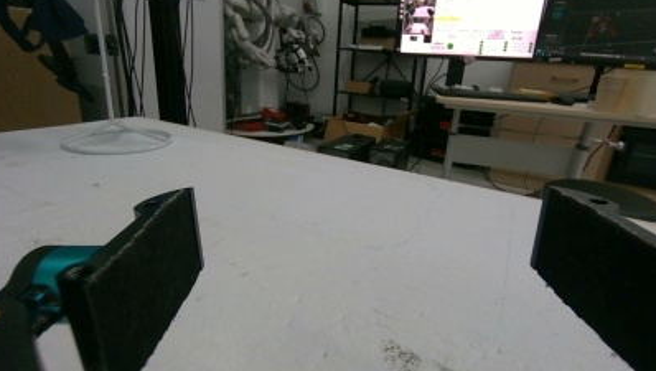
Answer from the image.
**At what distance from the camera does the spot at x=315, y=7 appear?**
Approximately 124.5 in.

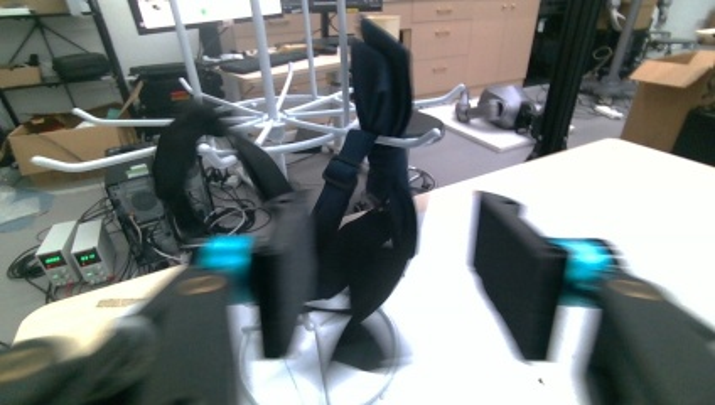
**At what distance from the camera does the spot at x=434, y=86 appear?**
Approximately 119.3 in.

